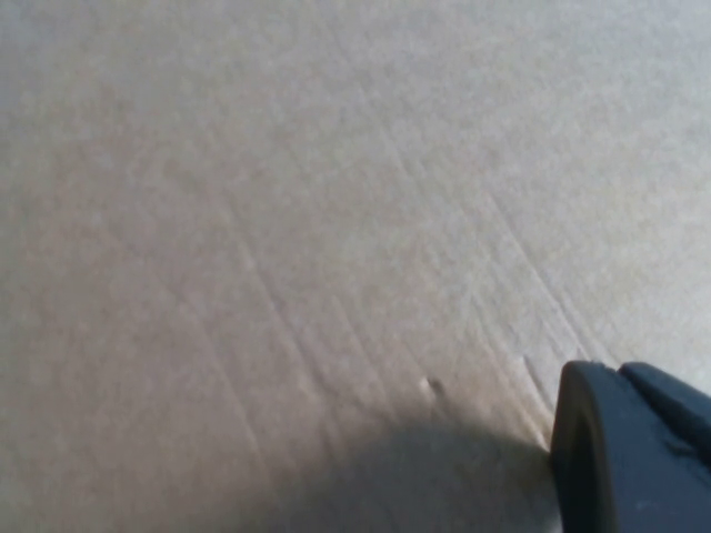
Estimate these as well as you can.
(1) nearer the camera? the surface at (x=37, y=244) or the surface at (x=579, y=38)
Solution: The surface at (x=37, y=244), it seems.
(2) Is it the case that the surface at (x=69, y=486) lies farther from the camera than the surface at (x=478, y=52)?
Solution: No.
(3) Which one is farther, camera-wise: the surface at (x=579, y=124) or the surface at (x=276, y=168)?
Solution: The surface at (x=579, y=124), I'd say.
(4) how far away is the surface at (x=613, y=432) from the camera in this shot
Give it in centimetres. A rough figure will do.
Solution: Roughly 9 cm from the viewpoint.
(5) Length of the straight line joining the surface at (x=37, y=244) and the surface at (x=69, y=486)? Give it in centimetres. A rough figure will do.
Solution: Straight line: 5 cm.
